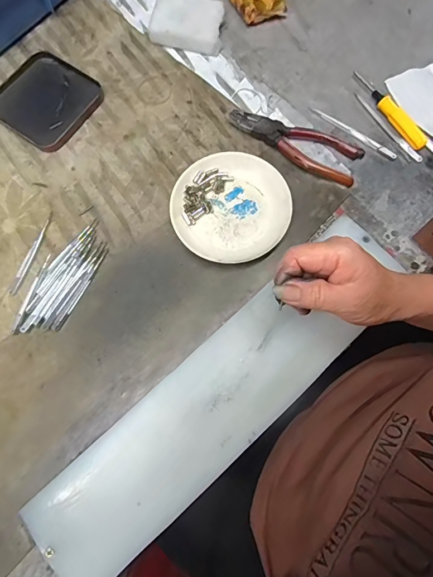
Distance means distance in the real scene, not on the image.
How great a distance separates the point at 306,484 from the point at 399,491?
0.120m

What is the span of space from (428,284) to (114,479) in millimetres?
300

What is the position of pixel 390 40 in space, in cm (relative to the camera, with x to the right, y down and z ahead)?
(20.8, -29.6, 45.8)

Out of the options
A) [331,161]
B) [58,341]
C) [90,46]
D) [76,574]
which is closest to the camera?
[76,574]

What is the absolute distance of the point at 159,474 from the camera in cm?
32.5

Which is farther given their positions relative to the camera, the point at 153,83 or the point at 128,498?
the point at 153,83

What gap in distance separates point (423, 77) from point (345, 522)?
46.2 centimetres

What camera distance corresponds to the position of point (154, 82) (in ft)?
1.463

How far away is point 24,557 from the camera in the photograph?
0.319 m

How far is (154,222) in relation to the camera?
1.315 ft

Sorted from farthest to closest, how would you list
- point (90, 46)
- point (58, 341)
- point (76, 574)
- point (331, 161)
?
point (90, 46)
point (331, 161)
point (58, 341)
point (76, 574)

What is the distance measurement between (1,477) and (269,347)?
0.263m

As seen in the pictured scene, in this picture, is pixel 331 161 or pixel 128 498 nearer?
pixel 128 498

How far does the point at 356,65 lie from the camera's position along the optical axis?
1.474 feet

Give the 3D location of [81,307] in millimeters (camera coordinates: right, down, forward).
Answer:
(-131, 19, 374)

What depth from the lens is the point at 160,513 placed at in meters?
0.318

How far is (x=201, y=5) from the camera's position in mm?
440

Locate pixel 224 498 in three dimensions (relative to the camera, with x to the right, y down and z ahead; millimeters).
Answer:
(8, 213, 390)

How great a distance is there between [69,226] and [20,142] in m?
0.117

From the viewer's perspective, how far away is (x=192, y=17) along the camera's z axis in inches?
17.19

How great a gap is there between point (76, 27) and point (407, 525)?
0.585m

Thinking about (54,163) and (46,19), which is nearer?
(54,163)

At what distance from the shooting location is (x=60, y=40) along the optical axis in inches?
18.09
